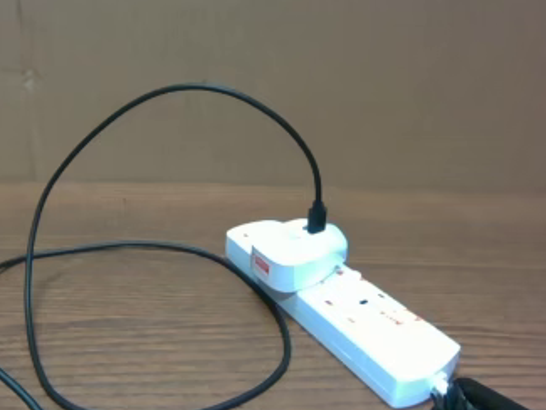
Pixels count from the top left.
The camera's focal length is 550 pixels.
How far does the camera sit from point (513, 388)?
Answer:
Somewhere near 37.7 cm.
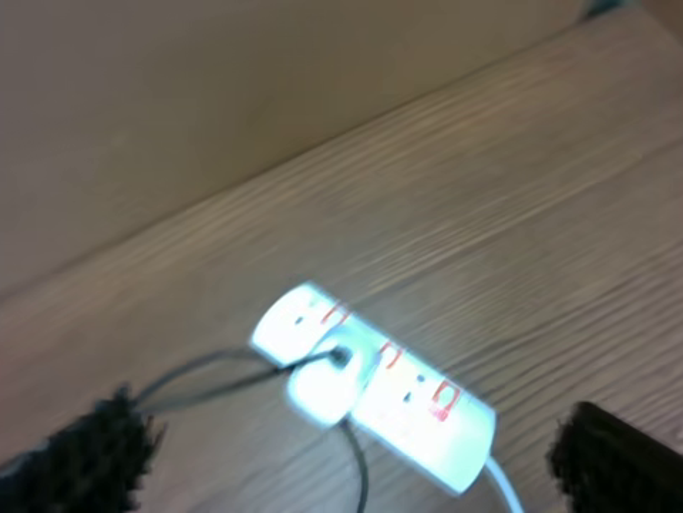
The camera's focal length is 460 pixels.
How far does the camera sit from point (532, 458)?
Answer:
Somewhere near 34.8 cm.
